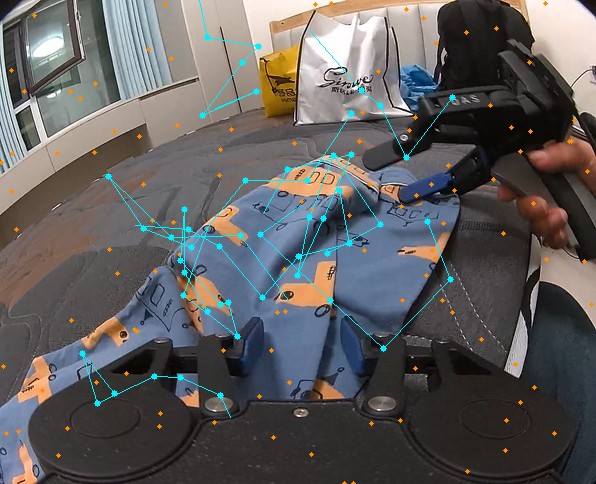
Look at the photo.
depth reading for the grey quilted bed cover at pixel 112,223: 417 millimeters
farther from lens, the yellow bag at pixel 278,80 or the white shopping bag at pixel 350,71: the yellow bag
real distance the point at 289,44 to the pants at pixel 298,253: 1623 millimeters
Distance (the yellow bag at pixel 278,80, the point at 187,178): 509 millimeters
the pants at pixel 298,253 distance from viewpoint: 208 millimeters
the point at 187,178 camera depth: 518 millimeters
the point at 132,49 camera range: 1378 millimeters
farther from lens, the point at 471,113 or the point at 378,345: the point at 471,113
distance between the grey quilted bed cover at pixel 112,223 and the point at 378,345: 498 millimeters
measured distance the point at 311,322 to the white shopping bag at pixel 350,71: 662 millimeters
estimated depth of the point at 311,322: 157 millimeters
